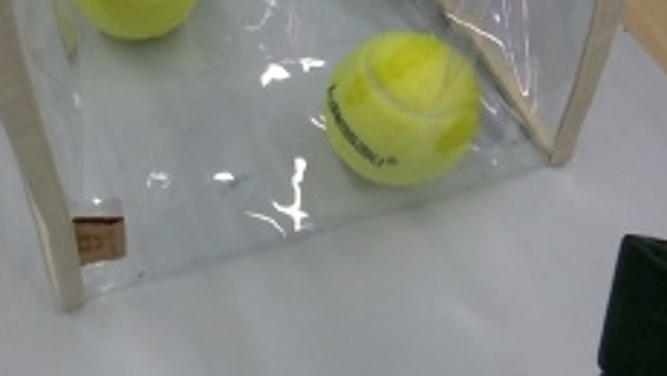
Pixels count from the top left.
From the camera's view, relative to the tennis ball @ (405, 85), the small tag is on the left.
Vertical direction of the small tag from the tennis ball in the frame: down
